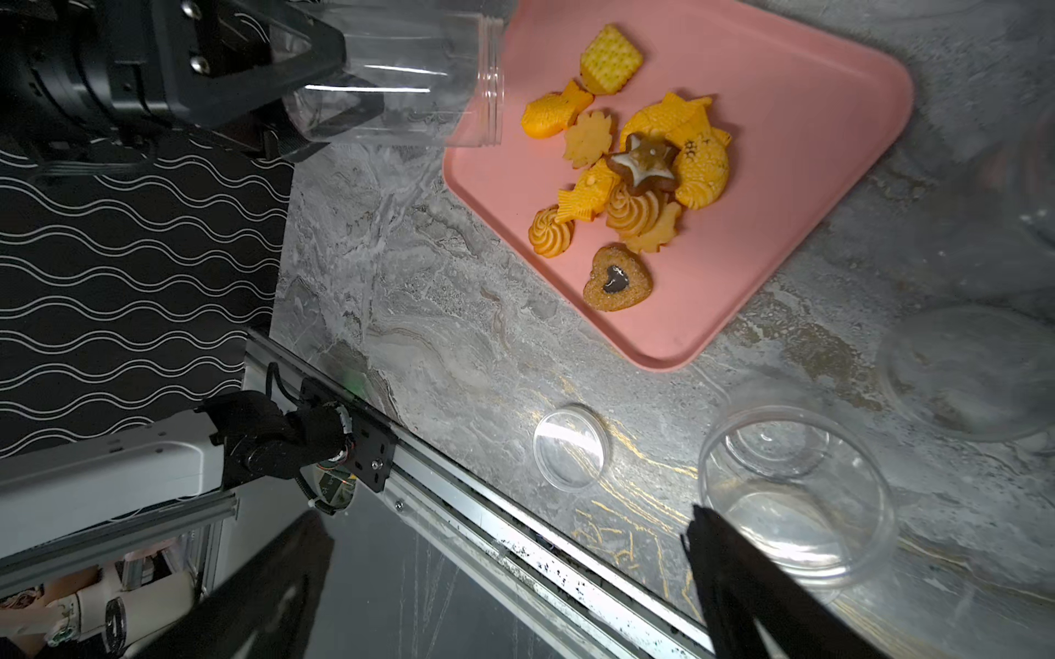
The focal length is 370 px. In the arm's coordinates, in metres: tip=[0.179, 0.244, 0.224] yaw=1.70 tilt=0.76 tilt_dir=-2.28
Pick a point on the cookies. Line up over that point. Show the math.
Cookies: at (628, 165)
Spot straight below the gripper: (666, 415)
Offset right in the picture ≈ -0.013 m
Offset up in the picture ≈ 0.164 m
Picture right, in the arm's axes = (cos(yaw), sin(yaw)) = (cos(1.70), sin(1.70)) = (-0.129, 0.992)
Picture up, in the arm's axes = (-sin(yaw), cos(yaw)) = (-0.992, -0.129)
Move = offset right · picture right + offset up · picture up = -0.013 · (-0.129, 0.992) + 0.164 · (-0.992, -0.129) = (-0.161, -0.034) m
New position = tip + move = (0.179, 0.244) + (-0.161, -0.034) = (0.018, 0.210) m
Distance to move = √((-0.161)² + (-0.034)²) = 0.165 m
Lined up already (within 0.02 m)? 0.165 ≥ 0.02, so no
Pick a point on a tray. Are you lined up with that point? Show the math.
Tray: at (799, 115)
Spot straight below the gripper: (666, 415)
Offset right in the picture ≈ 0.086 m
Offset up in the picture ≈ 0.186 m
Picture right, in the arm's axes = (cos(yaw), sin(yaw)) = (cos(1.70), sin(1.70)) = (-0.129, 0.992)
Picture up, in the arm's axes = (-sin(yaw), cos(yaw)) = (-0.992, -0.129)
Move = offset right · picture right + offset up · picture up = 0.086 · (-0.129, 0.992) + 0.186 · (-0.992, -0.129) = (-0.196, 0.061) m
New position = tip + move = (0.179, 0.244) + (-0.196, 0.061) = (-0.017, 0.305) m
Distance to move = √((-0.196)² + 0.061²) = 0.205 m
Lined up (within 0.02 m)? 0.205 ≥ 0.02, so no
